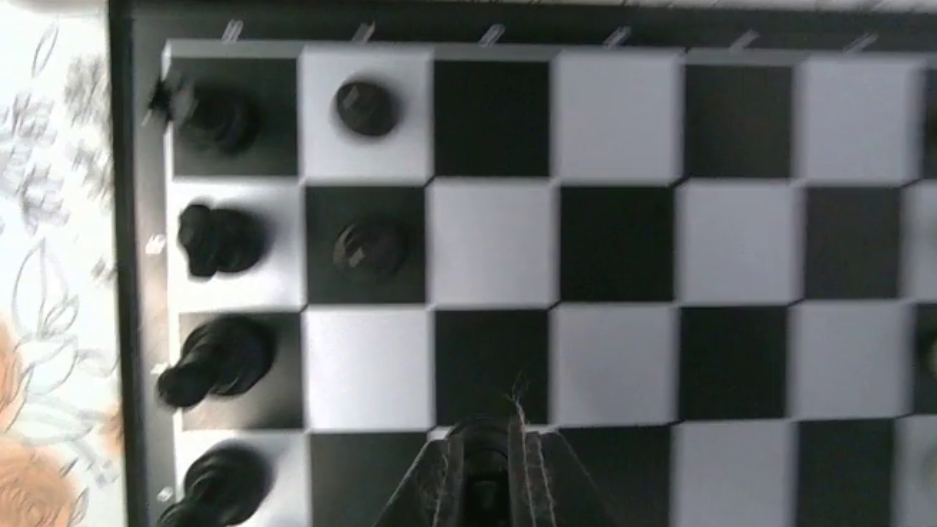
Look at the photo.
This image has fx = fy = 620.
Would you mind estimating how wide the tiny black pawn seen at (366, 103) is in m? Leave out the unit.
0.015
How much distance separates the camera from the tiny black pawn seen at (366, 103) in m? Leave out the unit.
0.145
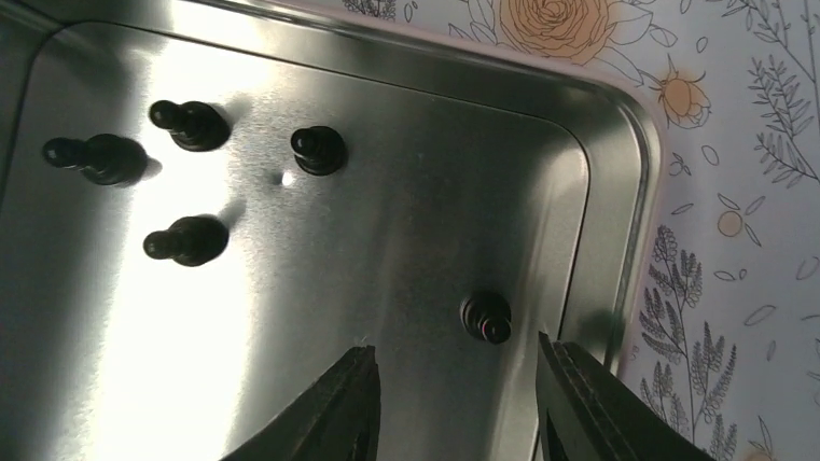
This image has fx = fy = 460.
How much distance separates the camera from the tiny black pawn seen at (192, 121) in m? Leave out the unit.
0.135
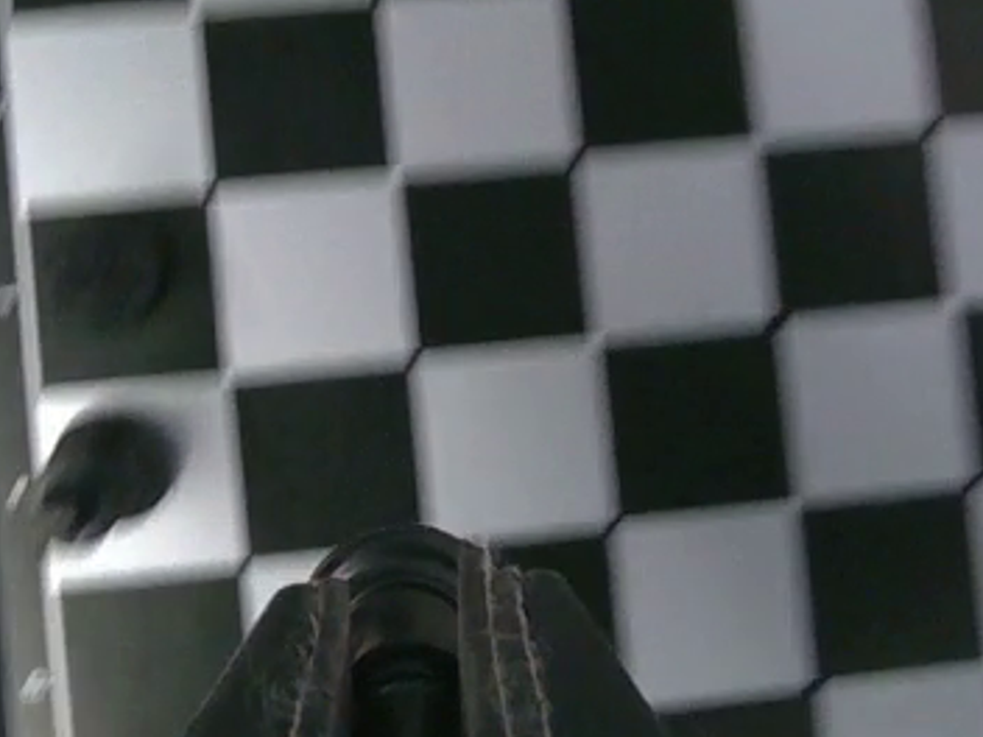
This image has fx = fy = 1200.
How much distance separates the camera from the tiny black pawn seen at (113, 467) in m? Leave out the unit.
0.196
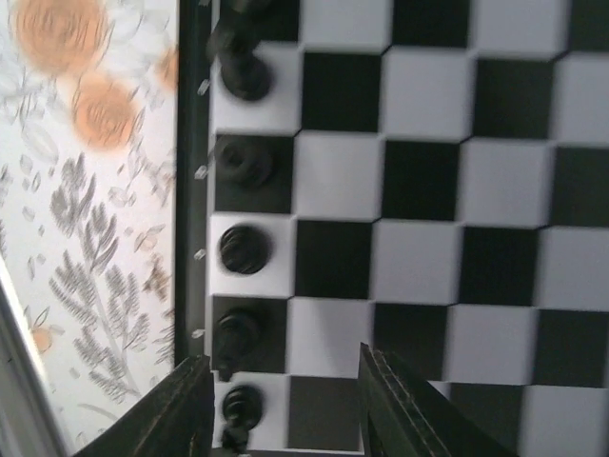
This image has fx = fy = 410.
How much distance separates the camera from the tiny black pawn seen at (244, 247) in m? Leave out the unit.
0.151
